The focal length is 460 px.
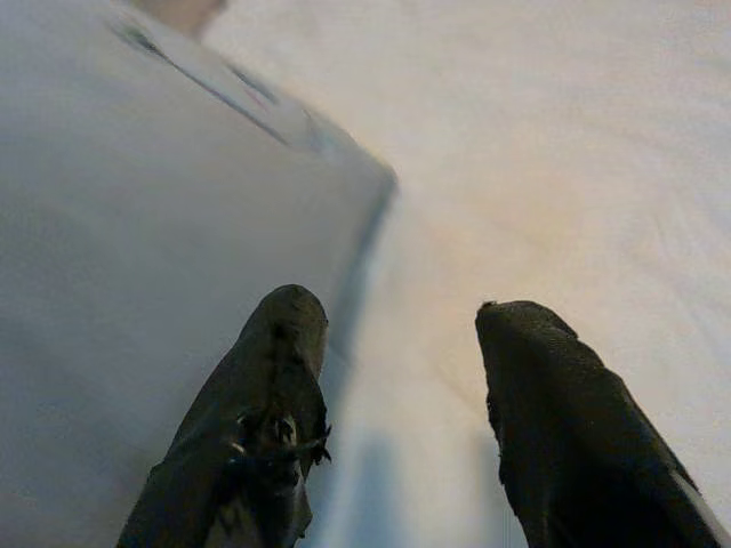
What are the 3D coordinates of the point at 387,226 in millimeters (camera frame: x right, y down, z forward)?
(15, -26, 280)

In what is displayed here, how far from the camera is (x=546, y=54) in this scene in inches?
15.44

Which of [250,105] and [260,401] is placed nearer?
[260,401]

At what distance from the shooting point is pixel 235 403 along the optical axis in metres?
0.065

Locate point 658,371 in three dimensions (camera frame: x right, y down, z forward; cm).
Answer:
(12.2, 4.2, 19.0)

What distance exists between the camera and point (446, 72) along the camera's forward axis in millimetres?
409

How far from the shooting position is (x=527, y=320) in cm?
8.4

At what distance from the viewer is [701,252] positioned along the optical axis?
0.736 ft

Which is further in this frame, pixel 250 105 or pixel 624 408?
pixel 250 105

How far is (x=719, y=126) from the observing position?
0.930 feet

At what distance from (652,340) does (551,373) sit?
164 mm

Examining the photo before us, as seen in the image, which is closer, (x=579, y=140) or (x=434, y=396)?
(x=434, y=396)

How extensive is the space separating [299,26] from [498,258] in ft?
1.524

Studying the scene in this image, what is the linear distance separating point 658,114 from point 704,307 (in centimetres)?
16.1

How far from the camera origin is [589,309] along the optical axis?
21.6cm

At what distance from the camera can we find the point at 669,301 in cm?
21.0

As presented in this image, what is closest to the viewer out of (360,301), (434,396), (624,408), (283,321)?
(624,408)

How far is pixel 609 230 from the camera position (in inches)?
9.67

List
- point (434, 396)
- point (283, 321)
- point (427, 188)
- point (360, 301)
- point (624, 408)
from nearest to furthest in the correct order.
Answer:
1. point (624, 408)
2. point (283, 321)
3. point (434, 396)
4. point (360, 301)
5. point (427, 188)

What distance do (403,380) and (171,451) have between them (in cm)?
15.7

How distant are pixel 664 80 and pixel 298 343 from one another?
1.211ft

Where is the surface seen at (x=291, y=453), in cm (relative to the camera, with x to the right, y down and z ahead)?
(-1.0, 2.6, 6.6)
